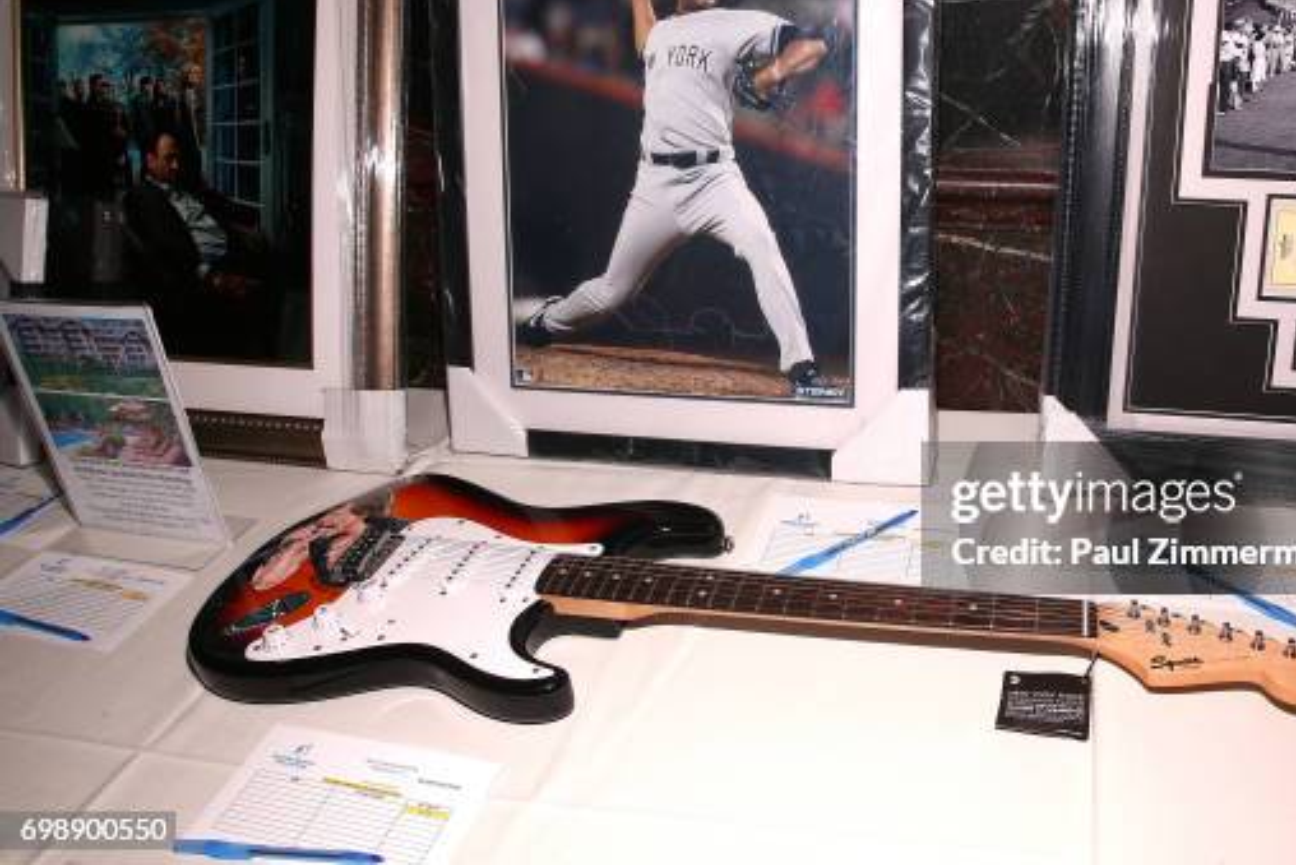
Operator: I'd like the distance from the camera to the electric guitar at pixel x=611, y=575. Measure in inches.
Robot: 43.9 inches
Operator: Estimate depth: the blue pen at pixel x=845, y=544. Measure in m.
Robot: 1.219 meters
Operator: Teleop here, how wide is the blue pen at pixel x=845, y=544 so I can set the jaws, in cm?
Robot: 1.1 centimeters
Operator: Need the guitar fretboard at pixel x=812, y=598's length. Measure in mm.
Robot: 465 millimeters
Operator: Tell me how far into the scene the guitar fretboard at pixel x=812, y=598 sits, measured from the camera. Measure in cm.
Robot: 108.6 centimeters
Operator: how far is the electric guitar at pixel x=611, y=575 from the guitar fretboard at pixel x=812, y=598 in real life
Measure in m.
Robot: 0.177 meters
